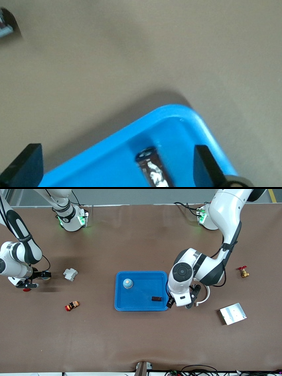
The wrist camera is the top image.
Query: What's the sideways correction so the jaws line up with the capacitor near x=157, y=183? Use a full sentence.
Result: The lateral offset of the capacitor near x=157, y=183 from the gripper fingertips is 3.6 cm to the right.
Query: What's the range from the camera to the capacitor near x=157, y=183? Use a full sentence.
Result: From where the picture was taken, the capacitor near x=157, y=183 is about 28.6 cm away.
